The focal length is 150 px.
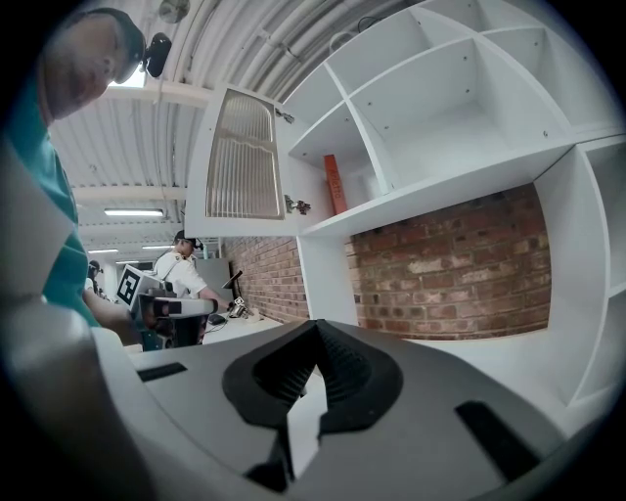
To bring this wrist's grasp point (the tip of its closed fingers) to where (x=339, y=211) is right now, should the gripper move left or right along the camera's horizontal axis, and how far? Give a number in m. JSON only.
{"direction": "right", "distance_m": 0.080}

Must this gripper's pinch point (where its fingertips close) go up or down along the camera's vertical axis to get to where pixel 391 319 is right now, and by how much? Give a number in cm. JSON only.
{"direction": "down", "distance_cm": 23.7}

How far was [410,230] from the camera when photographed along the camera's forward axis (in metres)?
0.478

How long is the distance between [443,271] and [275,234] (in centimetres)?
54.9

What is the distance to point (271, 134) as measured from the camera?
0.448 m

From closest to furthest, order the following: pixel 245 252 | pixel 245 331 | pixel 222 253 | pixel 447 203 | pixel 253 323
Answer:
pixel 447 203 < pixel 245 331 < pixel 253 323 < pixel 245 252 < pixel 222 253

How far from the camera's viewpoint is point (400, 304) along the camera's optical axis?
510mm

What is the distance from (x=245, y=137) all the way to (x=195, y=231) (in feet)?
1.131

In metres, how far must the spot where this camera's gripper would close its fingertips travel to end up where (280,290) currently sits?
1.112

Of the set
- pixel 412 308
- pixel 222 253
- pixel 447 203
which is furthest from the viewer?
pixel 222 253

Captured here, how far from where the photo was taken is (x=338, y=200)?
1.413ft

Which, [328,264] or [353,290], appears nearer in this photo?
[328,264]

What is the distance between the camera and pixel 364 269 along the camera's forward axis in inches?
24.42

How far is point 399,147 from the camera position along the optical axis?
0.417m

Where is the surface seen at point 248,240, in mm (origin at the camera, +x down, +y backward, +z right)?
(-100, -1603, -756)

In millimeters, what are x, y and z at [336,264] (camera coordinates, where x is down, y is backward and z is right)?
(59, -545, 81)

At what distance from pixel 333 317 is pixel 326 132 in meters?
0.618

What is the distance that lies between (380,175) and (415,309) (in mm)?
494

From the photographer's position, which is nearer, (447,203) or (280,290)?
(447,203)

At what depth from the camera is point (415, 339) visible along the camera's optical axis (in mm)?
462

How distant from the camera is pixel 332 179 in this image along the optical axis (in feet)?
1.444

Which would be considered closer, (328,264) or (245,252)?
(328,264)

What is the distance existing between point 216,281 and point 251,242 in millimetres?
1150

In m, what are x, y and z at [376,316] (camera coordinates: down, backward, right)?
(0.295, -0.585, 0.265)

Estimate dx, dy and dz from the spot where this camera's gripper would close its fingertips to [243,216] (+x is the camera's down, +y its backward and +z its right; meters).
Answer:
(-0.133, -0.236, -0.172)

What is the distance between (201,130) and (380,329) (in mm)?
954

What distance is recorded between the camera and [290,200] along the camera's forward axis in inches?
17.35
